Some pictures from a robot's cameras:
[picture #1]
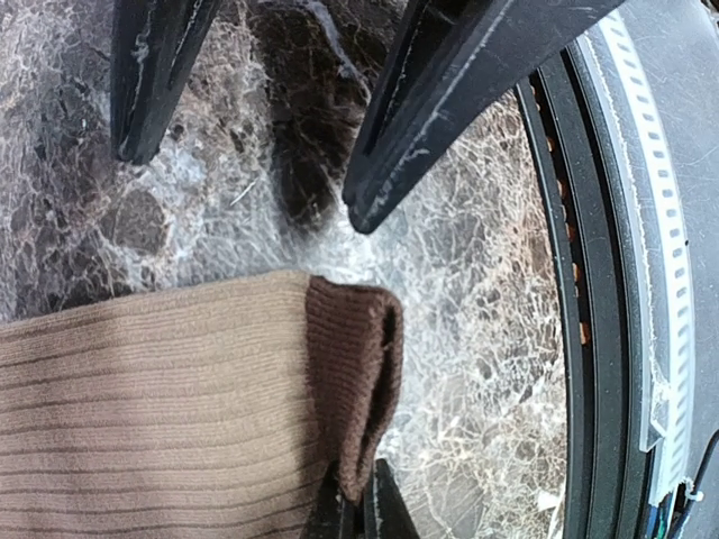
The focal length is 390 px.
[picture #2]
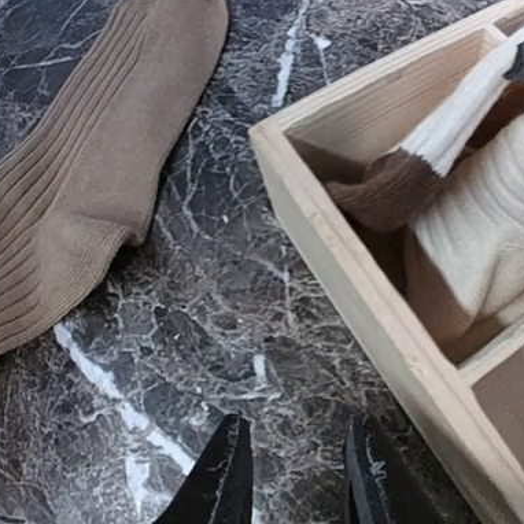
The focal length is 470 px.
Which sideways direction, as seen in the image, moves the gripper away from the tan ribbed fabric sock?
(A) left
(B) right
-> B
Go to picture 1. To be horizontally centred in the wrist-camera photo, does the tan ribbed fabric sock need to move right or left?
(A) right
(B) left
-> A
